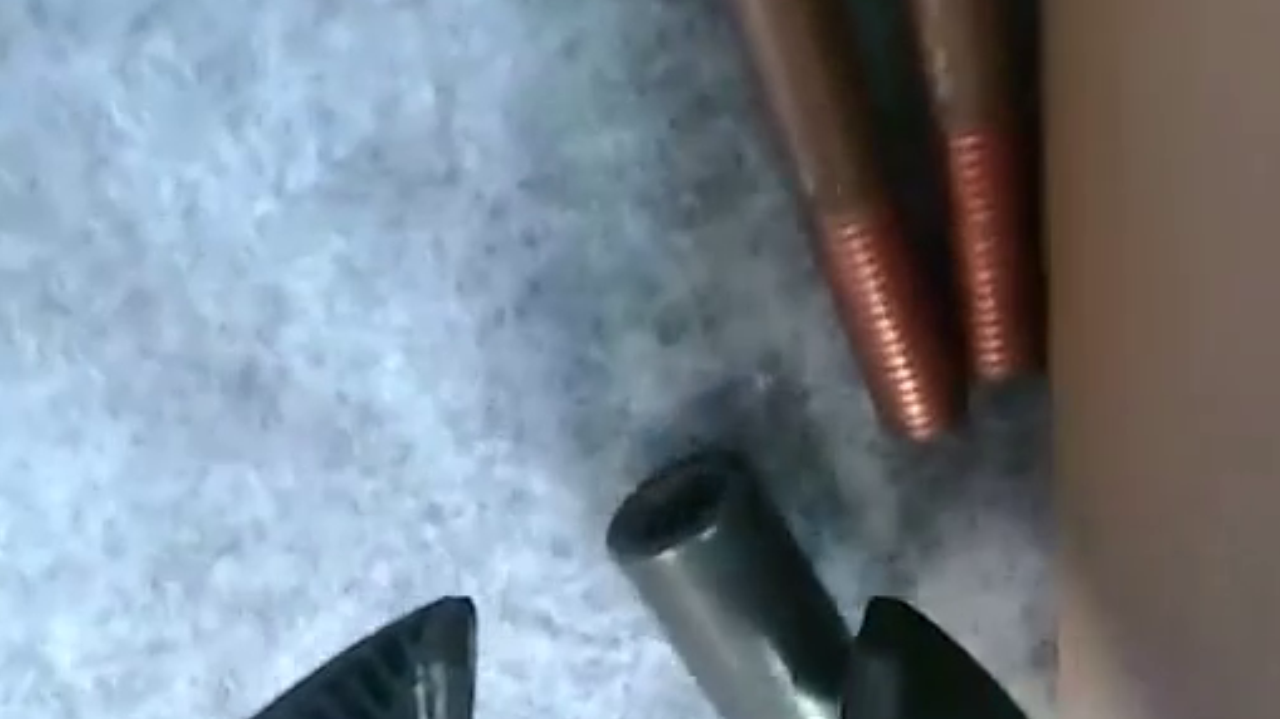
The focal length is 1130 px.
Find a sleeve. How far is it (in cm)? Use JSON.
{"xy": [728, 607], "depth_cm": 11.9}
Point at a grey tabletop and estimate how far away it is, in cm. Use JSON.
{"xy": [94, 295], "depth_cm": 12.5}
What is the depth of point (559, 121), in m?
0.114
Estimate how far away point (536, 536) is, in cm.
13.6
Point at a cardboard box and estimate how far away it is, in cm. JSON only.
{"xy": [1200, 295], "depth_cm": 7.2}
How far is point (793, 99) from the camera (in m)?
0.104
